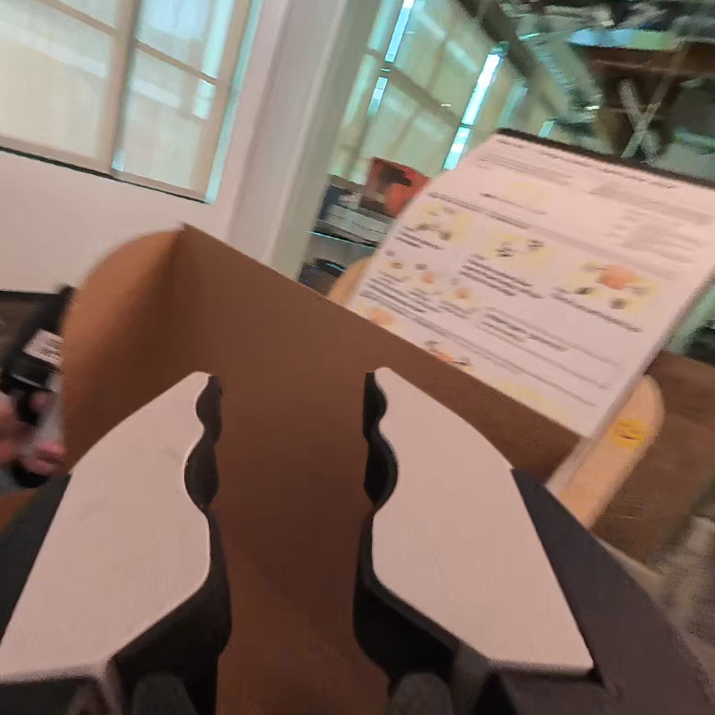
* **distance between pixel column 454, row 445 and pixel column 204, row 11 (cm):** 374.2
* **pixel column 691, row 247–pixel column 526, row 419 distance (cm):** 35.9
* **pixel column 650, row 330 range from camera (cm):** 45.7
* **pixel column 526, row 419 z distance from camera (cm):** 23.3
* **3D dist pixel column 351, row 428 to pixel column 118, row 195 (cm):** 322.1
